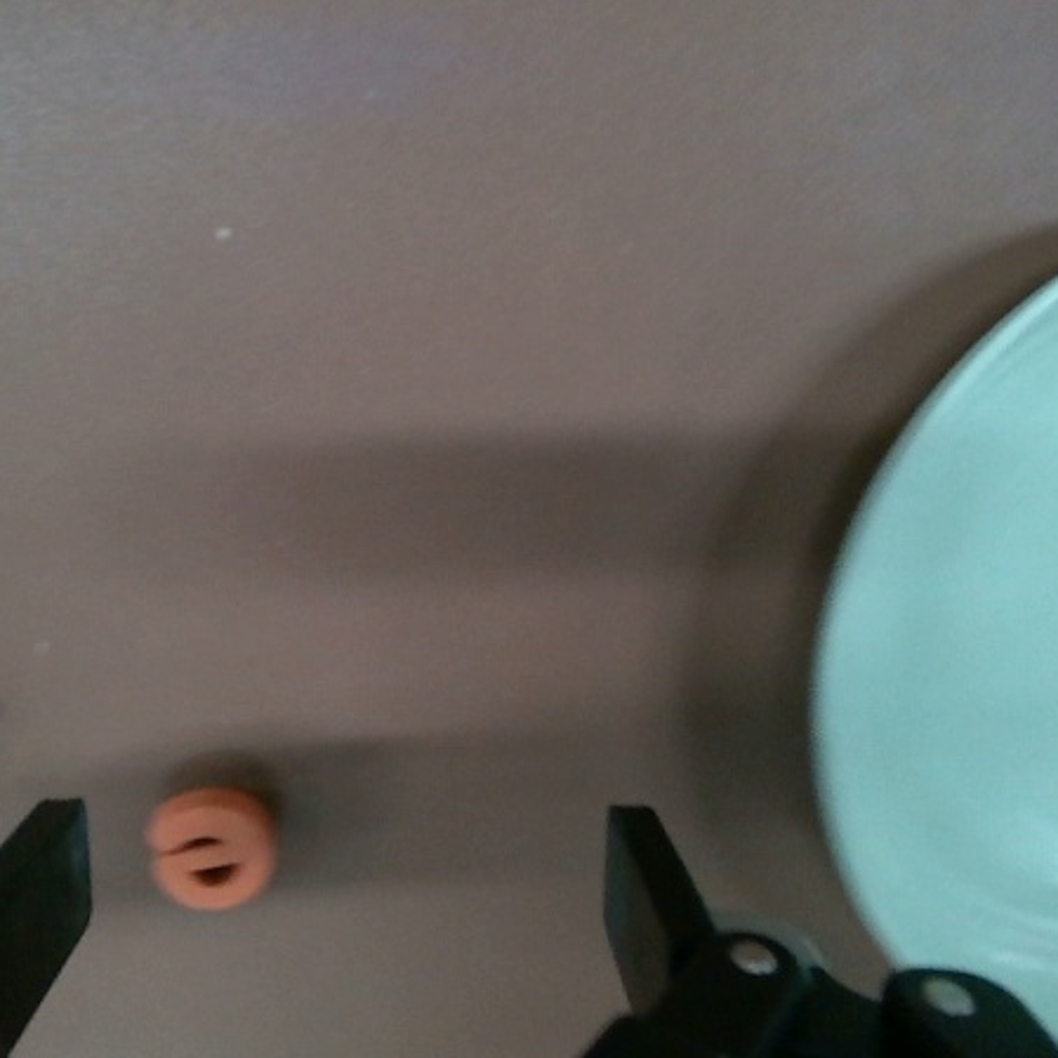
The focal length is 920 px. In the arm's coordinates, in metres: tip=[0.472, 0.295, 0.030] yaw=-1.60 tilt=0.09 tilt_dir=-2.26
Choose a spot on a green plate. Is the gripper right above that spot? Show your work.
Green plate: at (1000, 705)
Going straight down, the gripper lands at: (352, 738)
Offset right in the image: about 0.148 m
Offset up in the image: about 0.001 m
Image right, in the arm's axes = (cos(yaw), sin(yaw)) = (cos(-1.60), sin(-1.60)) = (-0.029, -1.000)
Image up, in the arm's axes = (-sin(yaw), cos(yaw)) = (1.000, -0.029)
Move = offset right * image right + offset up * image up = 0.148 * (-0.029, -1.000) + 0.001 * (1.000, -0.029) = (-0.003, -0.148) m
Target = tip + move = (0.472, 0.295) + (-0.003, -0.148) = (0.469, 0.147) m
Distance to move = sqrt((-0.003)^2 + (-0.148)^2) = 0.148 m
Lined up (within 0.02 m)? 0.148 >= 0.02, so no
